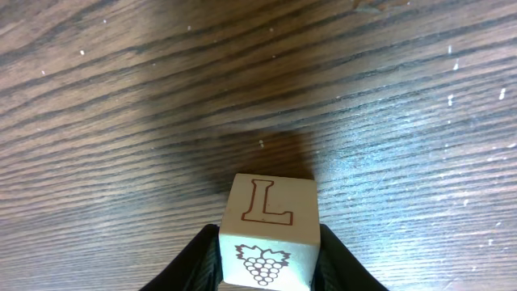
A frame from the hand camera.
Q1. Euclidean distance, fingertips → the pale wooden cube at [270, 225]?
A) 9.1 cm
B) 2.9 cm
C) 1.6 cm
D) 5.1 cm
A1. C) 1.6 cm

